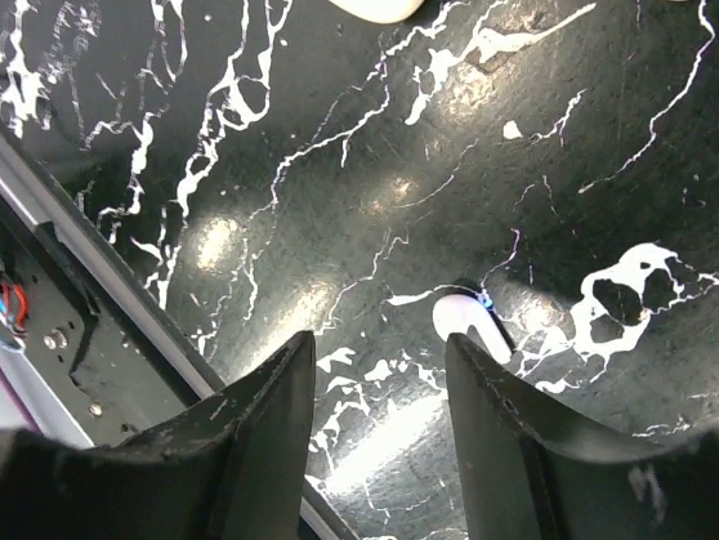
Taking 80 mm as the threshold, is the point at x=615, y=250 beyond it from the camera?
Yes

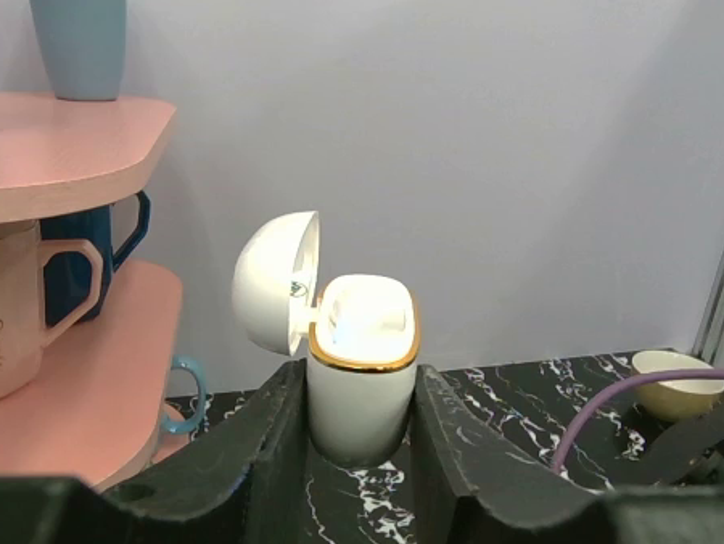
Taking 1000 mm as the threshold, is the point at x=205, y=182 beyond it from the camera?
No

